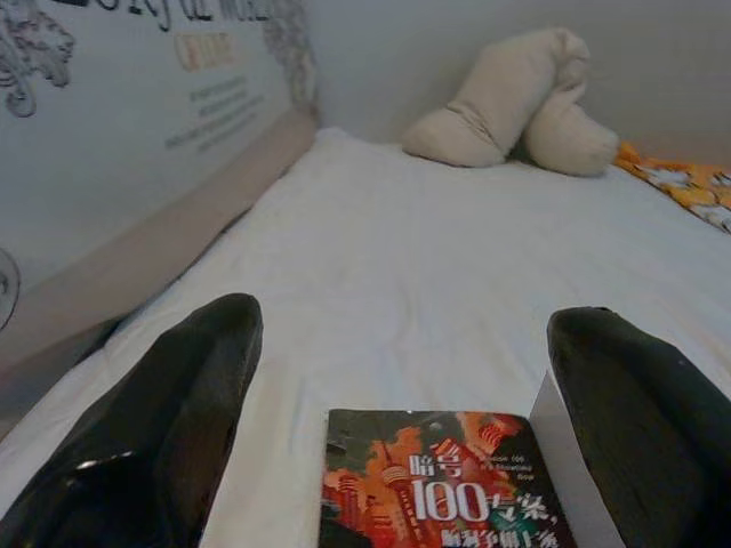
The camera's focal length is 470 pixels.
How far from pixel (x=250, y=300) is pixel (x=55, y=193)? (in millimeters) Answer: Roughly 337 mm in a straight line.
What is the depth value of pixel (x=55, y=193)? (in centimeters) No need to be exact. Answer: I'd say 35 cm.
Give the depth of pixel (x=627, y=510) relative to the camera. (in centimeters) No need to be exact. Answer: Roughly 7 cm from the viewpoint.
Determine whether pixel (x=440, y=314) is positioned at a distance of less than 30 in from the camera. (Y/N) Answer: Y
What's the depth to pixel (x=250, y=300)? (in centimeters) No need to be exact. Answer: It's about 10 cm away.
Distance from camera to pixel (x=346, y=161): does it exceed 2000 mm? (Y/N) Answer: N
